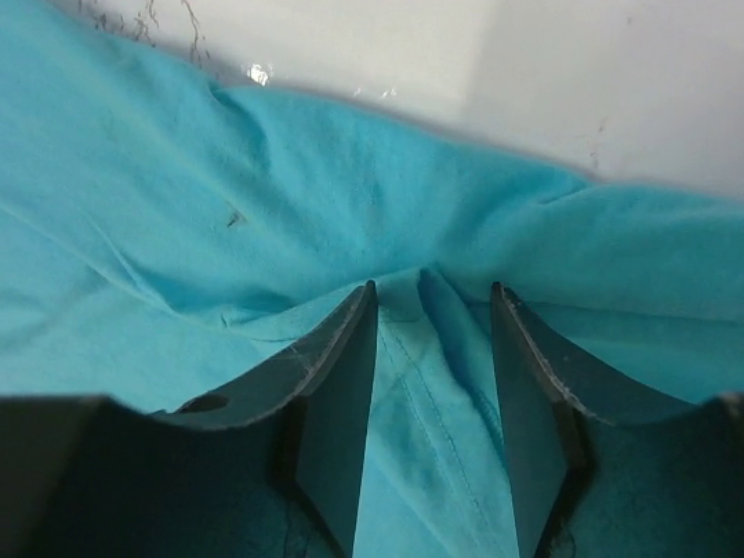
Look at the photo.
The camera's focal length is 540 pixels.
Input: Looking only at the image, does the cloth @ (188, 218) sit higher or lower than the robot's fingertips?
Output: Higher.
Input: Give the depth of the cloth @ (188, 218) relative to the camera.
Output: About 19.0 cm.
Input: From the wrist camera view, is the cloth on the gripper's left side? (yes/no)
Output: Yes.
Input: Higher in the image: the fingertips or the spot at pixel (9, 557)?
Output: The fingertips.
